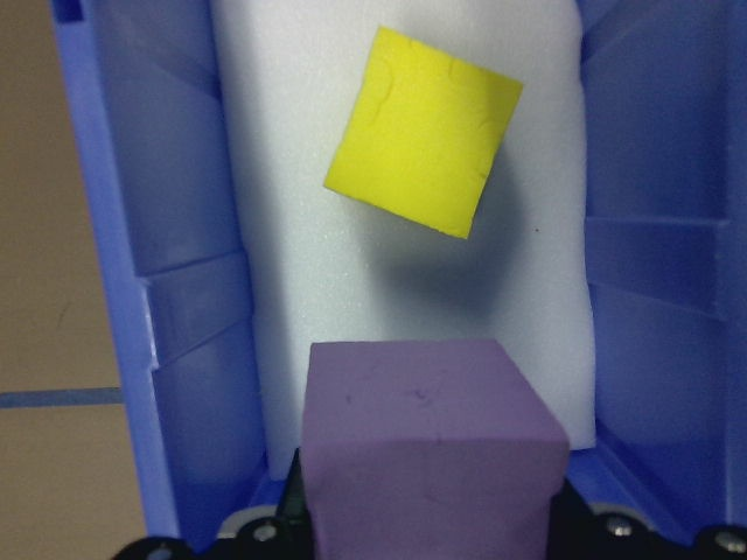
the purple block at pixel column 434, row 454-the yellow block at pixel column 432, row 113 closer to camera: the purple block
the yellow block at pixel column 432, row 113 physical width: 6 cm
distance from the purple block at pixel column 434, row 454 to the yellow block at pixel column 432, row 113: 13 cm
